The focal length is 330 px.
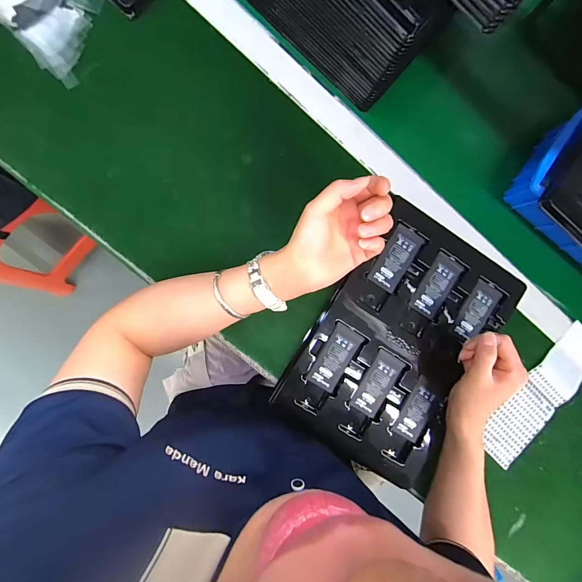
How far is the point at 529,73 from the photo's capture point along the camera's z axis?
49.3cm

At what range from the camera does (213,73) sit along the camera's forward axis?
42.2 cm

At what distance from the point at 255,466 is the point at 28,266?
1.152 m

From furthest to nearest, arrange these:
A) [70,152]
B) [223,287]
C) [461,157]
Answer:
[461,157], [70,152], [223,287]

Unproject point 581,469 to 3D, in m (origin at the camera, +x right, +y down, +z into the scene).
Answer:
(0.418, 0.257, 0.472)

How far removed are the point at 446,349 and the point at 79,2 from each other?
0.642 meters

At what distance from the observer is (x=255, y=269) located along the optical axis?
1.117 ft

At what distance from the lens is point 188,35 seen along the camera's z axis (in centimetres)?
41.5

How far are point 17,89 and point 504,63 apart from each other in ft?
2.201

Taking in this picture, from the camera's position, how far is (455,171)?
2.024ft

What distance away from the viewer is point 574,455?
474 mm

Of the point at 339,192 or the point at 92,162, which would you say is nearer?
the point at 339,192

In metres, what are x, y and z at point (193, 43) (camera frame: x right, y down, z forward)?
(-0.124, -0.314, 0.416)

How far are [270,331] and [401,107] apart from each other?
48.2cm

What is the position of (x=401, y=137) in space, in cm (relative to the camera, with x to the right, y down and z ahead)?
(21.5, -30.0, 64.1)

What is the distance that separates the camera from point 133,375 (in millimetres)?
355

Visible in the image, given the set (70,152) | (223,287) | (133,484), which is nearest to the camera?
(133,484)

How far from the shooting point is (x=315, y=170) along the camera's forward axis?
1.409ft

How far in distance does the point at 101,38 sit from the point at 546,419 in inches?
30.64

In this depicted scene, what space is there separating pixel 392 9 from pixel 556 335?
47.8 cm

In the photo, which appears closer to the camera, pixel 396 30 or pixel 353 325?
pixel 396 30

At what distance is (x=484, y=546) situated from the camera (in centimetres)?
40.3
